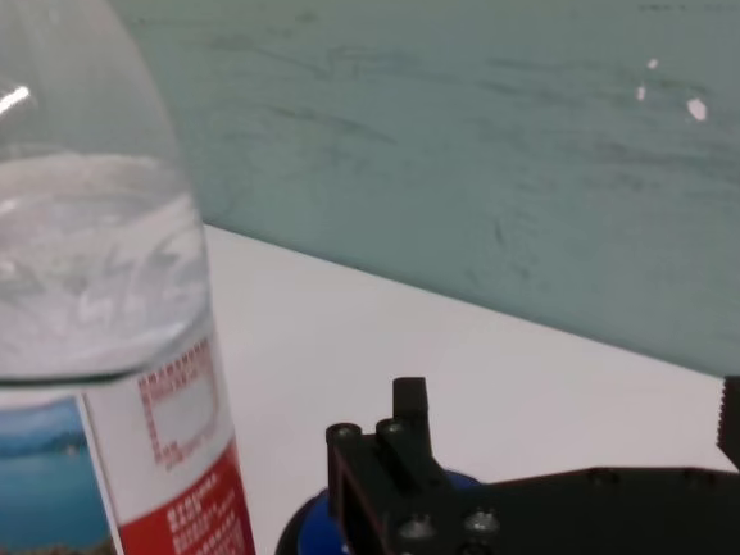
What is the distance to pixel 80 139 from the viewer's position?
14.5 centimetres

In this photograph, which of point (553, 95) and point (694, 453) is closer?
point (694, 453)

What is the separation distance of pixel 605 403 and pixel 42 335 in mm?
272

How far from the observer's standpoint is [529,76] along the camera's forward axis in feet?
1.278

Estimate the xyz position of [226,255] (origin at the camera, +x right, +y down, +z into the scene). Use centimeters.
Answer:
(-10.6, -1.6, 57.8)

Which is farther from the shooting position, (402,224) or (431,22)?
(402,224)

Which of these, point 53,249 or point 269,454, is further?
point 269,454

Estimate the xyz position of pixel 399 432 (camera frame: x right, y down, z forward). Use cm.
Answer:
(0.6, 3.0, 15.1)

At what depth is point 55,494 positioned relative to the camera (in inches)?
5.97

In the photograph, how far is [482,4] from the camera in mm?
394

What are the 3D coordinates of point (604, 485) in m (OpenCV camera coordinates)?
(0.036, 0.032, 0.118)

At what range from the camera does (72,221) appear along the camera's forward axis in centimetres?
14.4

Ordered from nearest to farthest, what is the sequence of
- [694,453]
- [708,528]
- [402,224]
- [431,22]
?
1. [708,528]
2. [694,453]
3. [431,22]
4. [402,224]

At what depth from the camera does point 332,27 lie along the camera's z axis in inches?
18.68

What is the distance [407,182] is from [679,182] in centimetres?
17.1

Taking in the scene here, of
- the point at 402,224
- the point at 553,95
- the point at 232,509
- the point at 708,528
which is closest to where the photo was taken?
the point at 708,528

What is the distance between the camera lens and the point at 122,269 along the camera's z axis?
0.148 metres

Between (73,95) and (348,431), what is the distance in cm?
8.1

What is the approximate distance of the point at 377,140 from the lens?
482 mm

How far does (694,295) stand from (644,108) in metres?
0.091

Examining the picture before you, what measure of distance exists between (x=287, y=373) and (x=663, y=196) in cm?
20.4

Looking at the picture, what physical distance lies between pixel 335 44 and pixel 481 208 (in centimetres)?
13.9

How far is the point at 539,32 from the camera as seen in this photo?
37.7 cm
